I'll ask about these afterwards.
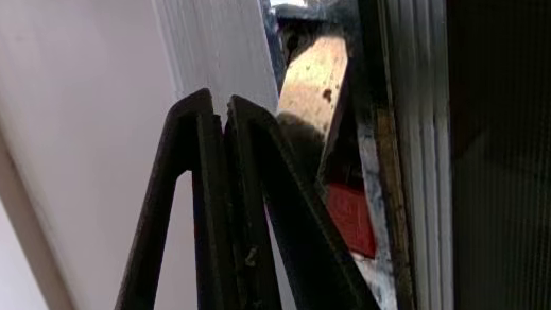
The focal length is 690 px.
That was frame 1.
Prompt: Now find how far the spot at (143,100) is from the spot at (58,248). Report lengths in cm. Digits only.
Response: 40.7

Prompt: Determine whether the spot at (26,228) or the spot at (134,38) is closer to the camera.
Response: spot at (134,38)

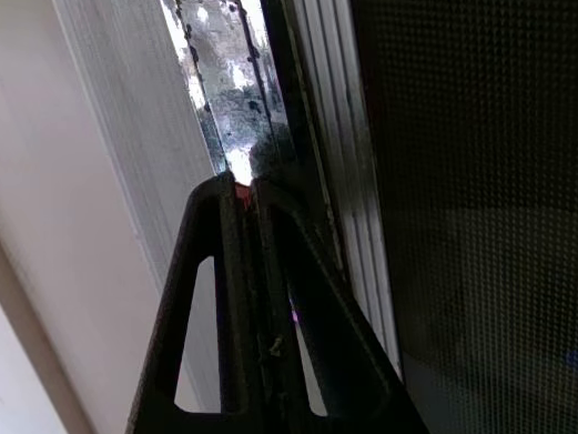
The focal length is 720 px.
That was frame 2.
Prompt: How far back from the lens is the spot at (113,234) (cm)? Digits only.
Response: 63.3

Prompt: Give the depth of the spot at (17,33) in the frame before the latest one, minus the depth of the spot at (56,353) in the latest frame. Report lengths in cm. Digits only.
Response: -28.7

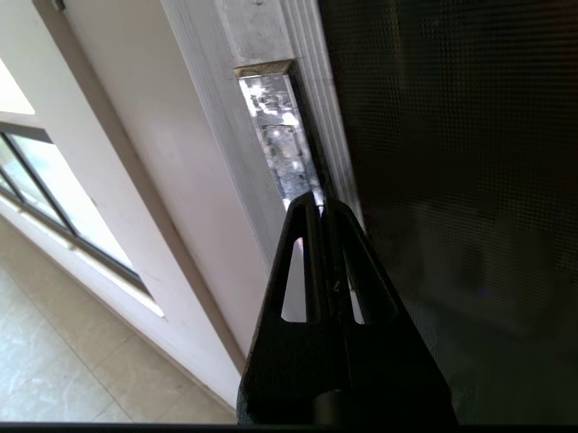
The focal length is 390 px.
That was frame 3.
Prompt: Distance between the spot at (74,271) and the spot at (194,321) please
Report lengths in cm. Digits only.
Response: 172.2

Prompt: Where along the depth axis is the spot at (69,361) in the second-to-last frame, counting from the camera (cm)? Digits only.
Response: 92.1

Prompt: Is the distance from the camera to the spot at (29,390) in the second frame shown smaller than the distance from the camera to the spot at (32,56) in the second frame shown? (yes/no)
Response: No.

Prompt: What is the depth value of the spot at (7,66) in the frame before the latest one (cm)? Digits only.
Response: 57.9

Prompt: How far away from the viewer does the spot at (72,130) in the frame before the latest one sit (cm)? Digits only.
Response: 57.4

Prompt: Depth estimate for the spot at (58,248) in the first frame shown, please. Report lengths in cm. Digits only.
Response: 89.2

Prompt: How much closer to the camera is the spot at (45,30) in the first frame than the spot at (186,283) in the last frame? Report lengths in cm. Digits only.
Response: 34.8

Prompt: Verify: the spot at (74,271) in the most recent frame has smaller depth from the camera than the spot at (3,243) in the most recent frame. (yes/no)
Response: Yes.

